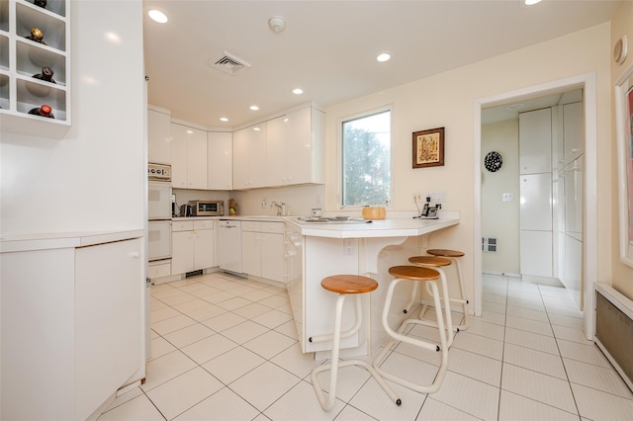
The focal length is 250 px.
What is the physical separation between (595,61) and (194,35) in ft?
10.8

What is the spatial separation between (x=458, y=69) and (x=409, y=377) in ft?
9.45

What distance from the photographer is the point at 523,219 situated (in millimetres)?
3615

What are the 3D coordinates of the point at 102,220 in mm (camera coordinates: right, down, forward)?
(-1191, 58, 1378)

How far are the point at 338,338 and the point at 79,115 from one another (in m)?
1.80

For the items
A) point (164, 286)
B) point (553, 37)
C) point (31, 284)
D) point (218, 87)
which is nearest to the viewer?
point (31, 284)

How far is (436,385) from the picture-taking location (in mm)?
1427

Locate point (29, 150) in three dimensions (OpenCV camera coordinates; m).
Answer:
(-1.40, -0.29, 1.21)

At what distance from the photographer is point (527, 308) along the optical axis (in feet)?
8.56

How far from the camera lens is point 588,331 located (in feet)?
6.47

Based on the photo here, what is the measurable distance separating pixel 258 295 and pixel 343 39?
289cm

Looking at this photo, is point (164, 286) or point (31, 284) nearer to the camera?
point (31, 284)

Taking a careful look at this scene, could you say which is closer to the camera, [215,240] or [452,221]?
[452,221]

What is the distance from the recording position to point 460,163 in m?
2.59

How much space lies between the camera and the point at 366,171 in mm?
3383

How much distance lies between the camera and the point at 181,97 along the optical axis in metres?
3.24

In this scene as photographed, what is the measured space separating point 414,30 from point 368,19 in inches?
16.9

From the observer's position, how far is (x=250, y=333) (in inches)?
84.2

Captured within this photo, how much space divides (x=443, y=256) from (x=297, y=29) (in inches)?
91.9

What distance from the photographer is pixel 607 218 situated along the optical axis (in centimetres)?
197

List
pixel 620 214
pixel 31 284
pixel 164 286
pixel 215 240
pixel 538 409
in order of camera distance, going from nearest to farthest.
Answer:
1. pixel 31 284
2. pixel 538 409
3. pixel 620 214
4. pixel 164 286
5. pixel 215 240

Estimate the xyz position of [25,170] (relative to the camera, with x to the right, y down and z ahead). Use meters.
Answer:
(-1.40, -0.19, 1.19)

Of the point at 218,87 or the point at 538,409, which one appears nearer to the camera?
the point at 538,409
